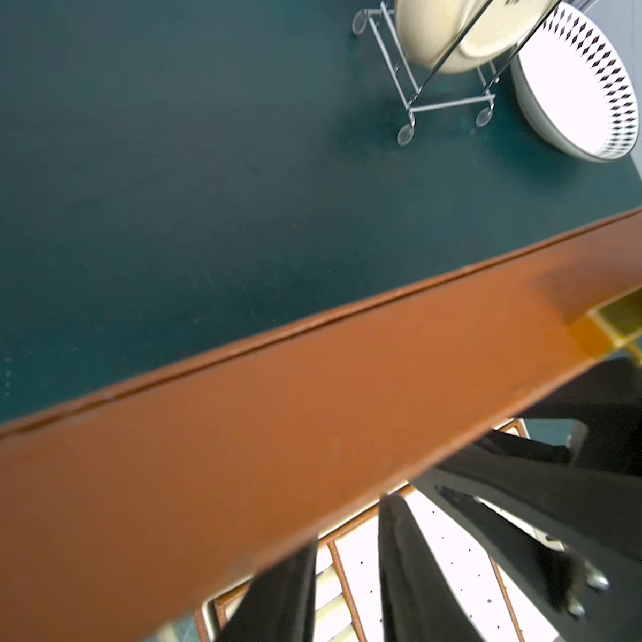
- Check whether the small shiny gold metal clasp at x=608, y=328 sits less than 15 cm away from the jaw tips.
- Yes
